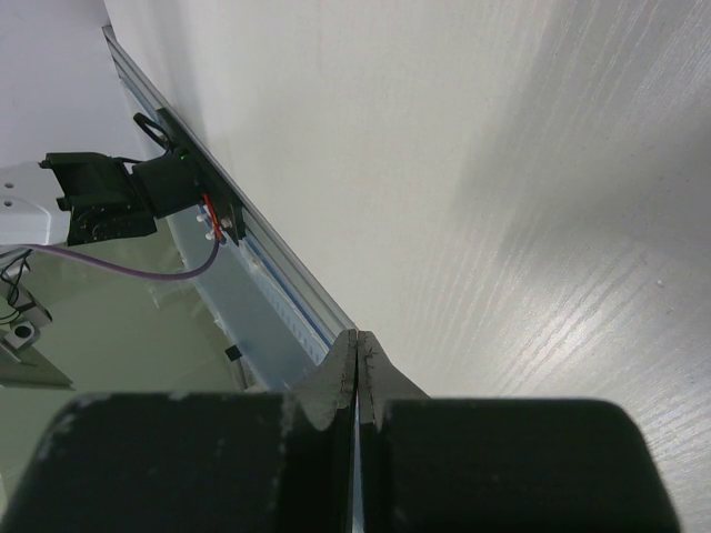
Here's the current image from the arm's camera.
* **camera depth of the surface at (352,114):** 0.207 meters.
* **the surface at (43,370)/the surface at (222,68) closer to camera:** The surface at (222,68).
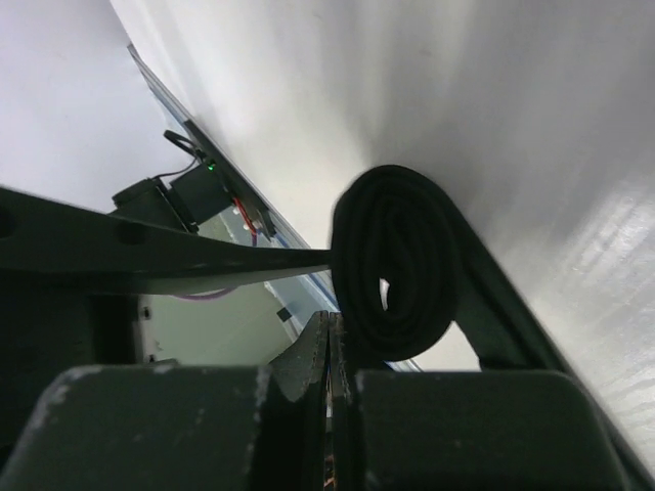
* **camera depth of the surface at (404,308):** 0.145 meters.
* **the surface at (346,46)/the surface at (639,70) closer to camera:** The surface at (639,70).
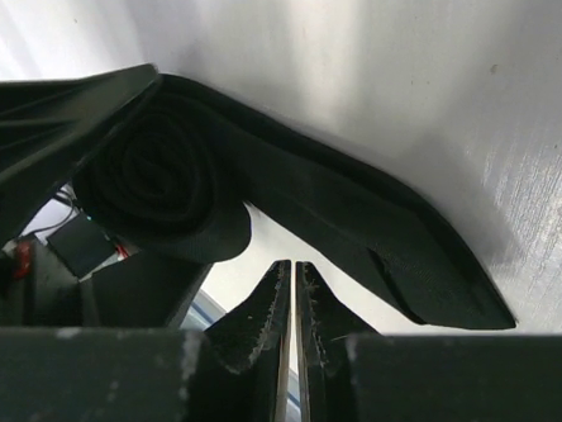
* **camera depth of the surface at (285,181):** 0.185 meters.
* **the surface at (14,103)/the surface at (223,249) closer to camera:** The surface at (14,103).
